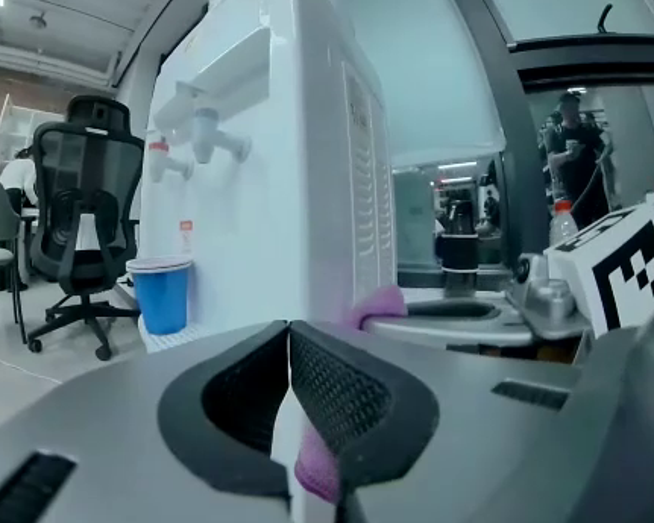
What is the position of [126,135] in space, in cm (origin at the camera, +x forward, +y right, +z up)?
(65.0, -85.2, 51.0)

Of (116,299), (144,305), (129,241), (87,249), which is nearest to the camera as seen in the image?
(144,305)

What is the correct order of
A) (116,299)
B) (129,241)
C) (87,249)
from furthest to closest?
1. (116,299)
2. (129,241)
3. (87,249)

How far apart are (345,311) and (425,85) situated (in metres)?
0.827

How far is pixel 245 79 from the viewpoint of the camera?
17.4 centimetres

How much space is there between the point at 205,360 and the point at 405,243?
1162 millimetres

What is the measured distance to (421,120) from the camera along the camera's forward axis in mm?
664

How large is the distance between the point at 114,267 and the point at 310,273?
107.9 cm

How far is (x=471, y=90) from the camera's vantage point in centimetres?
56.0

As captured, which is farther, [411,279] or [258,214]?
[411,279]

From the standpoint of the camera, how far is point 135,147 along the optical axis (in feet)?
2.332

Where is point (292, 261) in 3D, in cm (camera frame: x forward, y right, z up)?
(14.0, -2.1, 0.0)

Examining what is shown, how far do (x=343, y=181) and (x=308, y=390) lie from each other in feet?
0.500

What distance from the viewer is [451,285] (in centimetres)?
56.7

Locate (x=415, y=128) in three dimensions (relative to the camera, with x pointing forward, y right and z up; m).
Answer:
(0.681, 0.314, 0.433)

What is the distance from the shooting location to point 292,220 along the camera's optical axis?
0.447ft

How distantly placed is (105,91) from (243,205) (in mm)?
3604

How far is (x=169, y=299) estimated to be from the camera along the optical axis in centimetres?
20.6

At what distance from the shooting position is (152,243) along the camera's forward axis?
0.869 feet

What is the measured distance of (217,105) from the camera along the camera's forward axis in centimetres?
20.0

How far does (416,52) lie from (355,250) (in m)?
0.875

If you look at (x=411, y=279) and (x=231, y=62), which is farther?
(x=411, y=279)

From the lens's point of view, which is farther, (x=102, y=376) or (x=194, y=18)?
(x=194, y=18)
